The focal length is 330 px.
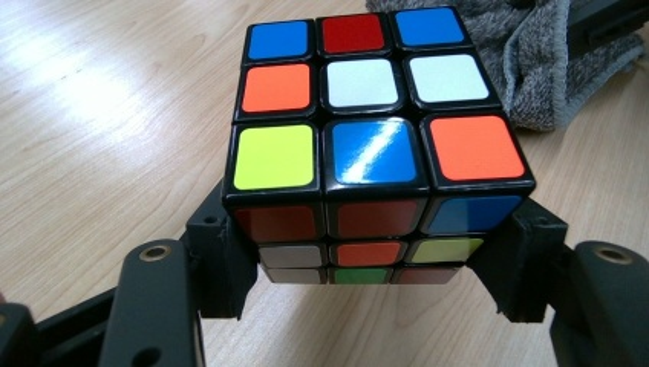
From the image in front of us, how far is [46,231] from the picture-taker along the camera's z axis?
0.537 ft

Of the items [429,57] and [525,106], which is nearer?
[429,57]

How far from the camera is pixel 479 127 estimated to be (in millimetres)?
66

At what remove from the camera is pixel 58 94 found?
0.22 meters

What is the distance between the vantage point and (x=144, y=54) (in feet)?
0.80

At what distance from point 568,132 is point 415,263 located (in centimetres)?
15.7

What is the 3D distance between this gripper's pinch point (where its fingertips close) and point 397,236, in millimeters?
39

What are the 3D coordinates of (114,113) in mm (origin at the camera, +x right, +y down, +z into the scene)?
(-133, -44, 209)

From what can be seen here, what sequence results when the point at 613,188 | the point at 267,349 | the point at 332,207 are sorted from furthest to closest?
the point at 613,188
the point at 267,349
the point at 332,207

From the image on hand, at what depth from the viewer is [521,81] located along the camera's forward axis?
0.589 ft

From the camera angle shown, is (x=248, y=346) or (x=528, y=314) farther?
(x=248, y=346)

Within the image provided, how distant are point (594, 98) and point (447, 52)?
184 millimetres

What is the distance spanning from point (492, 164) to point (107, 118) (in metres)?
0.22

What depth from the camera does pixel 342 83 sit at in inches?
2.98

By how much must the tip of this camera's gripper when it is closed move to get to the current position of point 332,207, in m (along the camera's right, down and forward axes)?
(-0.008, -0.003, -0.049)

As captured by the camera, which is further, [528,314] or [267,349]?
[267,349]

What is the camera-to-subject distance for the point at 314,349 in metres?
0.13

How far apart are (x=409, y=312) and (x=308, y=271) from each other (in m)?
0.06

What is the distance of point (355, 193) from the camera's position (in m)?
0.06

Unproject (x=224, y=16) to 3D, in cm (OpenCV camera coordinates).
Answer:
(-8.1, -13.5, 26.7)

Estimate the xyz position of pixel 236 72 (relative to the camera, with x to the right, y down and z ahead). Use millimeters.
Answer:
(-60, -76, 226)

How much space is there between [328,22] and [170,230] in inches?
4.91

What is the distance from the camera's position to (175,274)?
0.198 ft

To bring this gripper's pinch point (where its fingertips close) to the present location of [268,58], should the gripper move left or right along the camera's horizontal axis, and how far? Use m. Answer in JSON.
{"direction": "left", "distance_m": 0.023}

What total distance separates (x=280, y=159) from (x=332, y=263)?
0.117 ft

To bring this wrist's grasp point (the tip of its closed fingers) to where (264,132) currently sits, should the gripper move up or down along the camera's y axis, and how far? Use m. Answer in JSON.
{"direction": "up", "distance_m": 0.018}

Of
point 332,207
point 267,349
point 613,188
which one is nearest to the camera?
point 332,207
